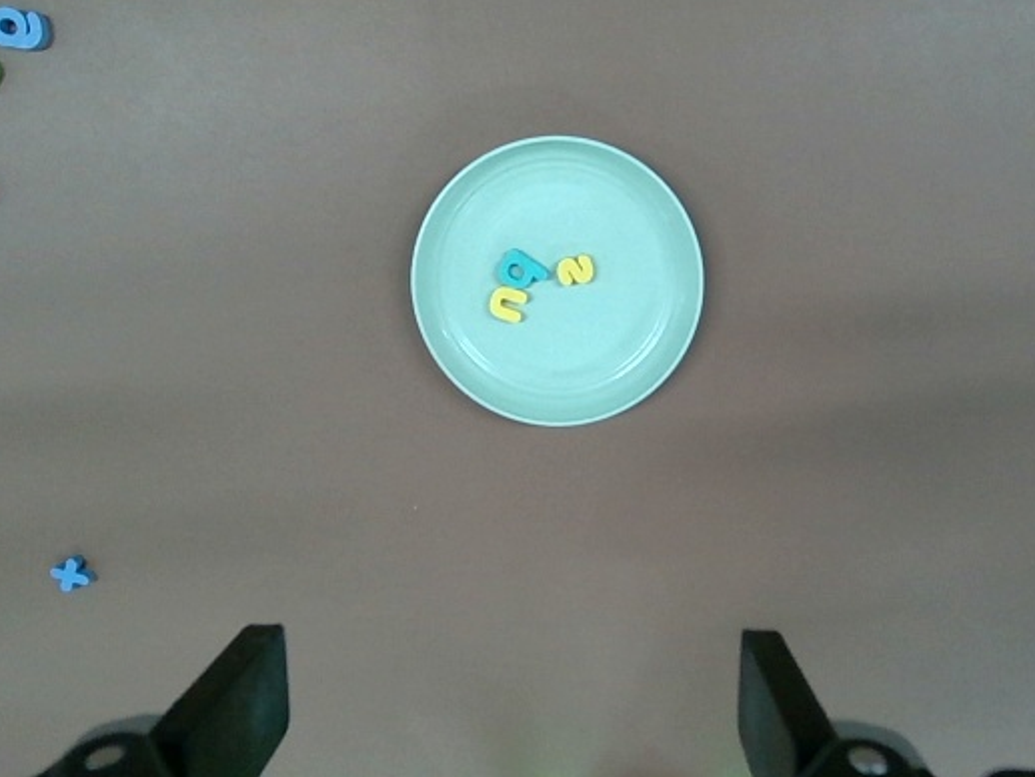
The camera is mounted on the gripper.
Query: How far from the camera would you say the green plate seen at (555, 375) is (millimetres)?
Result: 563
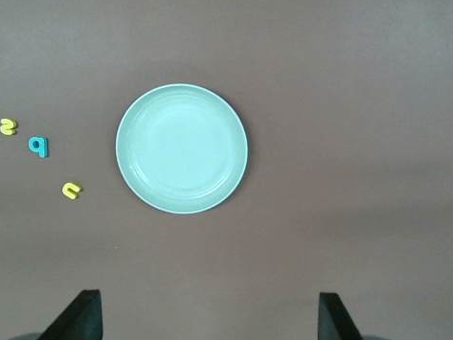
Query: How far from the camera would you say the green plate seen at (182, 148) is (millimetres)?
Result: 577
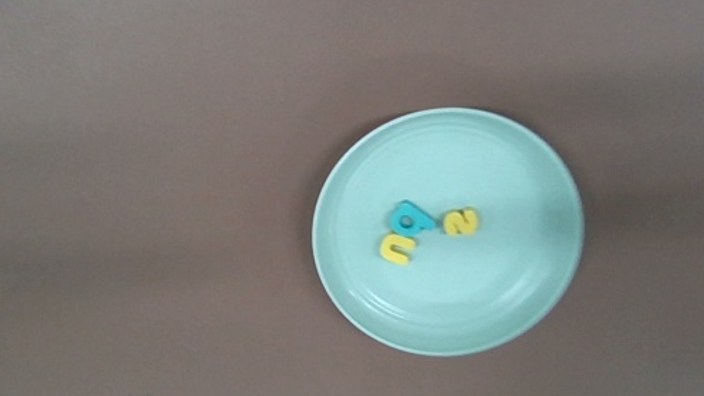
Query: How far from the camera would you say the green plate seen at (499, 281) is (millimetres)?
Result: 444
